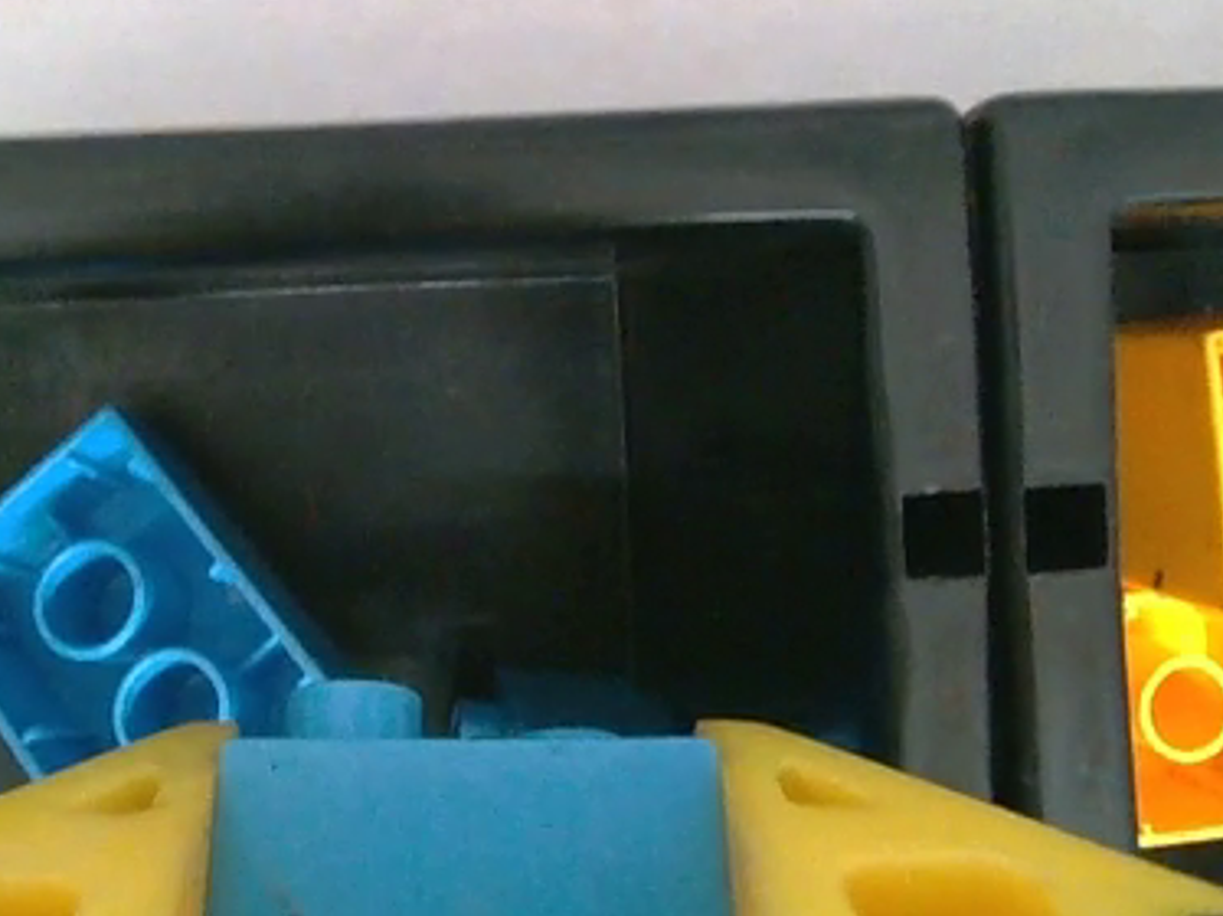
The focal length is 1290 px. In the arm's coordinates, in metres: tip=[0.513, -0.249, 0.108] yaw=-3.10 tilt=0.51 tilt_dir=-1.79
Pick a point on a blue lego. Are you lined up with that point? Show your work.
Blue lego: at (472, 904)
Spot straight below the gripper: (471, 797)
Error right in the image: about -0.003 m
Error up in the image: about -0.001 m
Image right, in the arm's axes = (cos(yaw), sin(yaw)) = (cos(-3.10), sin(-3.10)) = (-0.999, -0.042)
Image up, in the arm's axes = (-sin(yaw), cos(yaw)) = (0.042, -0.999)
Move = error right * image right + error up * image up = -0.003 * (-0.999, -0.042) + (-0.001) * (0.042, -0.999) = (0.003, 0.001) m
New position = tip + move = (0.513, -0.249) + (0.003, 0.001) = (0.516, -0.248) m
Distance to move = sqrt(0.003^2 + 0.001^2) = 0.003 m
Lined up (within 0.02 m)? 0.003 < 0.02, so yes
